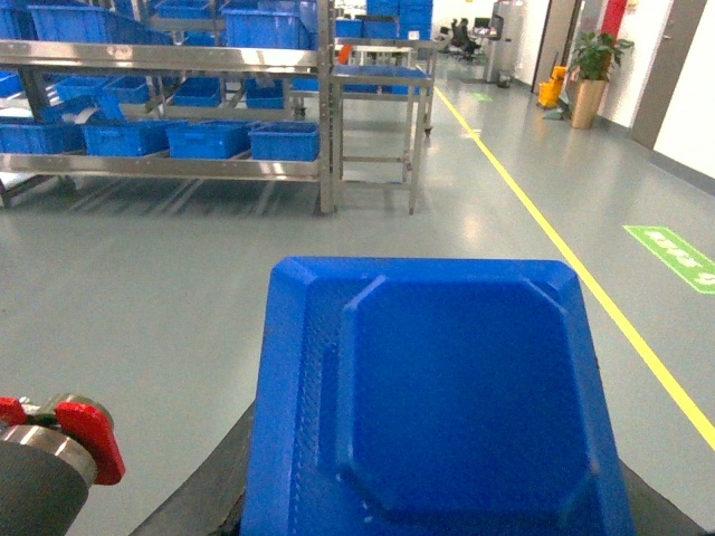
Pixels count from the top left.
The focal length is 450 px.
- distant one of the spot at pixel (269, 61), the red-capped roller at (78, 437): the spot at pixel (269, 61)
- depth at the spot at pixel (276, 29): 2.1 meters
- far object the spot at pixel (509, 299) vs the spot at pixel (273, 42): the spot at pixel (273, 42)
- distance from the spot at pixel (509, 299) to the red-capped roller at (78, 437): 0.4 meters
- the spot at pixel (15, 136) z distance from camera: 2.4 meters
